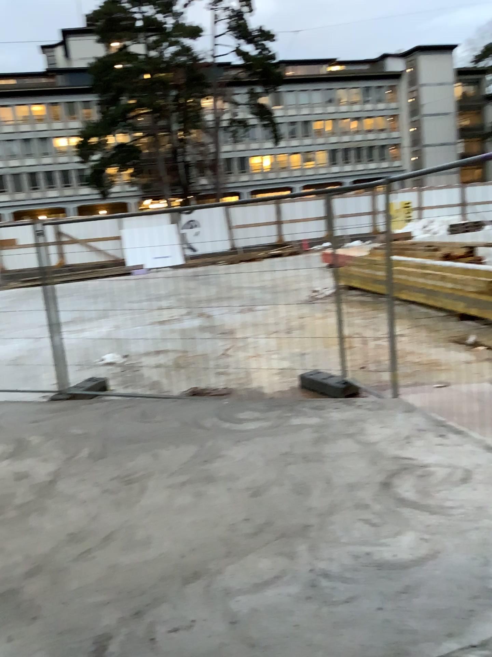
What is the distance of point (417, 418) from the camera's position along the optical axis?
3.82 meters

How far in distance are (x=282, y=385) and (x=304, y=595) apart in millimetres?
2786

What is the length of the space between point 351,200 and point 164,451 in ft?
8.13

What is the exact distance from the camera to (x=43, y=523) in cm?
298

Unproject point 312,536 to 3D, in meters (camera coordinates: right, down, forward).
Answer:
(0.31, 0.98, 2.48)

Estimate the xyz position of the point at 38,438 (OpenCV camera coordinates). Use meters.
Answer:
(-1.68, 0.95, 4.41)

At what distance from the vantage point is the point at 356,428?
3.78 m

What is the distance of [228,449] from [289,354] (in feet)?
4.59

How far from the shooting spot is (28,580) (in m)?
2.44

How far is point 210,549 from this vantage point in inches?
97.6

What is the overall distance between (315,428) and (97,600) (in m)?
2.05

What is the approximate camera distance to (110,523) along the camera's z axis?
287cm

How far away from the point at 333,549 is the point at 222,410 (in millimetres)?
2312

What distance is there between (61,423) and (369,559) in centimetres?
328

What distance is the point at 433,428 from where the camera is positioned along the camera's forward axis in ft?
11.7

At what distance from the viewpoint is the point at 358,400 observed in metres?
4.42

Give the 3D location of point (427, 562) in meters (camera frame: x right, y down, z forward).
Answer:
(0.74, 0.97, 2.18)

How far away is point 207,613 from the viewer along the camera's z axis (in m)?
2.05
